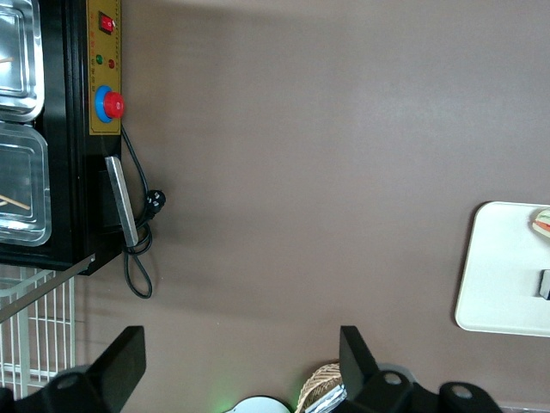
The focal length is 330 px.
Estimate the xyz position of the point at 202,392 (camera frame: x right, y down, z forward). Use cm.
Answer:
(-15.6, 37.8, 69.1)

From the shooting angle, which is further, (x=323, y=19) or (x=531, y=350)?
(x=531, y=350)

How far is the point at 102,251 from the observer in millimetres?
548

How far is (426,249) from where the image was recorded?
1.973ft

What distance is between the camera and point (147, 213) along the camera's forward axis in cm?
57.6

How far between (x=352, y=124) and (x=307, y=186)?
0.130 metres

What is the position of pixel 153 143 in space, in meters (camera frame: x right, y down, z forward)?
(-0.218, -0.119, 0.586)

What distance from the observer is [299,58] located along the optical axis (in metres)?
0.545

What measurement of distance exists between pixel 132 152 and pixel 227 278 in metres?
0.286

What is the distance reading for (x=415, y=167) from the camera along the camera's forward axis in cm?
57.1

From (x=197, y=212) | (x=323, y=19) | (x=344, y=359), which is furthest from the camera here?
(x=197, y=212)

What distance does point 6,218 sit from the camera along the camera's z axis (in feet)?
1.562

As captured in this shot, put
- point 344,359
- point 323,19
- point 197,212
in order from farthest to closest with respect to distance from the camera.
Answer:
point 197,212 > point 323,19 > point 344,359

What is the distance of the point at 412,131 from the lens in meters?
0.559

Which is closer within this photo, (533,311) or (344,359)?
(344,359)

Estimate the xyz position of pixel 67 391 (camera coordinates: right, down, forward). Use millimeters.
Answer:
(-56, 48, 89)

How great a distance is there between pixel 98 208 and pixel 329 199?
0.378 metres

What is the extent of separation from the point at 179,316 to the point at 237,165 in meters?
0.323

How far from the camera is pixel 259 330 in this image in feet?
2.154

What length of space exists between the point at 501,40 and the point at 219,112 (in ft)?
1.528

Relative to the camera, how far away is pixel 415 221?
1.939ft

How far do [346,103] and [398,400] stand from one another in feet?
1.730
